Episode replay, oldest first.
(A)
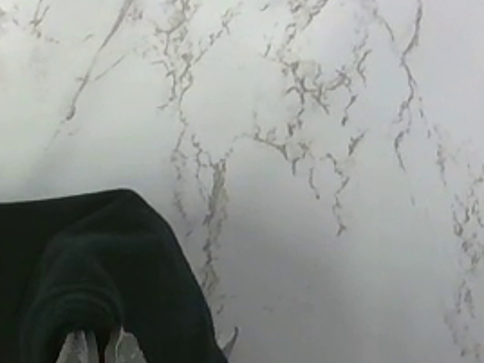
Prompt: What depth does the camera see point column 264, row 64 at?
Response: 0.300 m

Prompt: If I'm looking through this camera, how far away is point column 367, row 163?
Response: 0.286 m

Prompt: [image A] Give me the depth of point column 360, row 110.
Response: 0.290 m

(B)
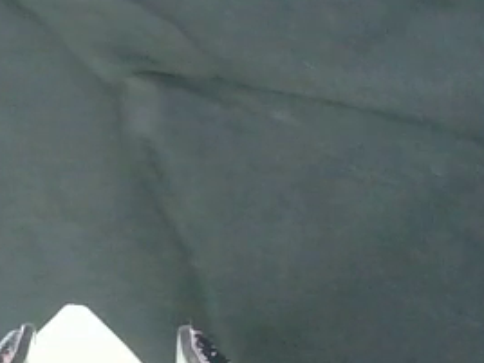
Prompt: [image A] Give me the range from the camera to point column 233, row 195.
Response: 0.292 m

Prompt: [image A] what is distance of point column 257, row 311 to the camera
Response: 0.282 m

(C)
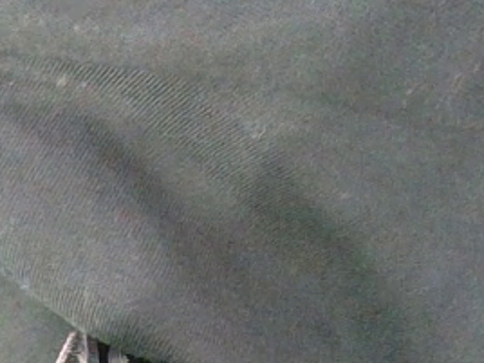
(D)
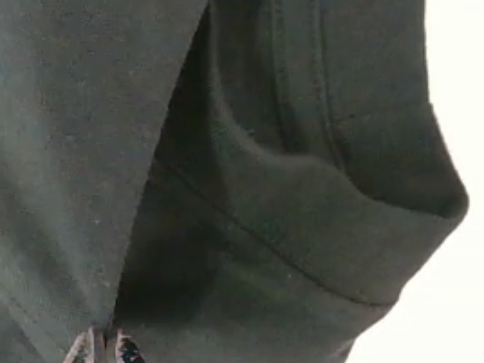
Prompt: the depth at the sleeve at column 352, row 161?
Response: 0.167 m

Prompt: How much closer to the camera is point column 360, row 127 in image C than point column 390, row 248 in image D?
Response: 0.028 m

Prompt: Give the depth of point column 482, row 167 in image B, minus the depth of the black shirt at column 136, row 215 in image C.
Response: 0.042 m

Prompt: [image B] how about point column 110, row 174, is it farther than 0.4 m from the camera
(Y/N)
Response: N

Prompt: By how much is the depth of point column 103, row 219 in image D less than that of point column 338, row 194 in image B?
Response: 0.027 m

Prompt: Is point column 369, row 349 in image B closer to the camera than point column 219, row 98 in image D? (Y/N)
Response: N

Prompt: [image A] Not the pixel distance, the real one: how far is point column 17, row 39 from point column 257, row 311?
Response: 0.167 m

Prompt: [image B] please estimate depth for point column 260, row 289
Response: 0.188 m

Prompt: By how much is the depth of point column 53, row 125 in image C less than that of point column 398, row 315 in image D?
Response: 0.057 m

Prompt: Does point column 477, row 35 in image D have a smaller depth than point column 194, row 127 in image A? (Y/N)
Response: Y

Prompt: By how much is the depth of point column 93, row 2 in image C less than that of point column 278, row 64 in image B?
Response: 0.053 m

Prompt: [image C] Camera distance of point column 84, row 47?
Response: 0.130 m

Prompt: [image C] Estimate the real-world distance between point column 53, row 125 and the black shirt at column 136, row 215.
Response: 0.024 m

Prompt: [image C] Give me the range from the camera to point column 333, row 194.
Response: 0.144 m

